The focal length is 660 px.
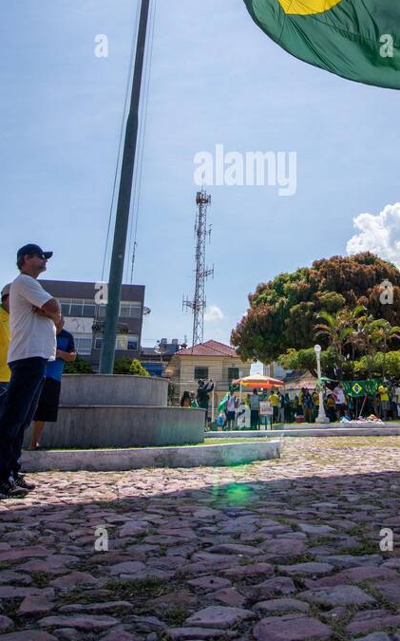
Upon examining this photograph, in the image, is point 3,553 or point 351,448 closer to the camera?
point 3,553

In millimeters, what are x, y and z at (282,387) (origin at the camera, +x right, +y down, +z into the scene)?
(4565, 3536, 36914)

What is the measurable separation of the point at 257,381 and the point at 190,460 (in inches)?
916

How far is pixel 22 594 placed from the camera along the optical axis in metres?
2.94

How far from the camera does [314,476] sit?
25.7 ft

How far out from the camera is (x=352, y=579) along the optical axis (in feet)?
10.1

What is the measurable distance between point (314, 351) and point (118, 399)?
30.6m

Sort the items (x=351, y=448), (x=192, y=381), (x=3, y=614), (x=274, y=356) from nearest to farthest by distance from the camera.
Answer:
(x=3, y=614), (x=351, y=448), (x=274, y=356), (x=192, y=381)

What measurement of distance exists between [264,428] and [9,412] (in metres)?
20.6

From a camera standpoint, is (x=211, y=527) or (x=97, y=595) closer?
(x=97, y=595)

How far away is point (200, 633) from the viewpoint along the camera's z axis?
2.44 meters

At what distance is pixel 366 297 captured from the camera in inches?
1755

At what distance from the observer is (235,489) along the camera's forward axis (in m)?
6.43

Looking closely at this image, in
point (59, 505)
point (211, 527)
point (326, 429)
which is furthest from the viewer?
point (326, 429)

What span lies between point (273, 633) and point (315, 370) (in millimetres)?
38597

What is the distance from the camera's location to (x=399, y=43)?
816 cm

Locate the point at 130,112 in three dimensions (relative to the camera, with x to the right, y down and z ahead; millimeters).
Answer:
(-1116, -3349, 10386)

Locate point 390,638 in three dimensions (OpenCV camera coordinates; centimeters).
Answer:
(63, 102, 232)

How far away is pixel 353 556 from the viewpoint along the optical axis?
3543 mm

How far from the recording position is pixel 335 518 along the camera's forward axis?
4756 mm

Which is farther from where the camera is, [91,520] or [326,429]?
[326,429]

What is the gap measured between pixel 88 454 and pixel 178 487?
176 cm

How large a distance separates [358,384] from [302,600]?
1230 inches
